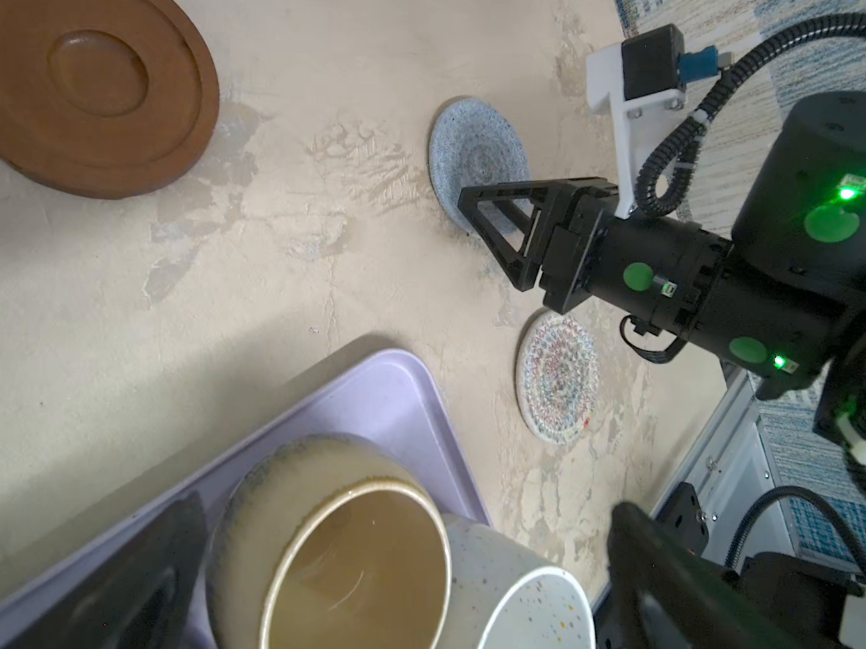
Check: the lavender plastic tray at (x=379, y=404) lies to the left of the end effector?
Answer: yes
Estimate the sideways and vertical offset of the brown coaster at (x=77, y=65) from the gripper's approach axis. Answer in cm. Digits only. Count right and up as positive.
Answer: [-15.4, 8.2]
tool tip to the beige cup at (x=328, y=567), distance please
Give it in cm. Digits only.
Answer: 17.4
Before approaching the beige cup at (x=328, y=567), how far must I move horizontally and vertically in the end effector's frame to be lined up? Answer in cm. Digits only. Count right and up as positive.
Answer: [-3.9, -14.7]
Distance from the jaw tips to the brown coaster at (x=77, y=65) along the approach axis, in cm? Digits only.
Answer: 16.8
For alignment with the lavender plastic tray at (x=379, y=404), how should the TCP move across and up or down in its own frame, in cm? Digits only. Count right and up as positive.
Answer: [-1.4, -10.3]
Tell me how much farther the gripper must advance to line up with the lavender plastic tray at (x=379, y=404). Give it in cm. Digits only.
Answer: 15.4
